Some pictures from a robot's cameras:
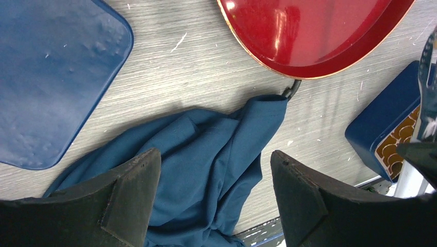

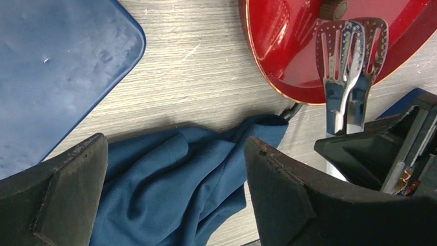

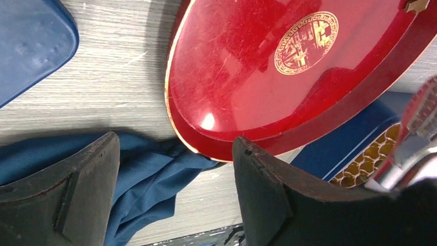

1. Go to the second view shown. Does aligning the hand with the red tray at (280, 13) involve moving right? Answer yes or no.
yes
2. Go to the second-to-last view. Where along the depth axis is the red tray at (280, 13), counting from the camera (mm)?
265
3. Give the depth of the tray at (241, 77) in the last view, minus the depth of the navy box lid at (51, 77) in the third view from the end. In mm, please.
75
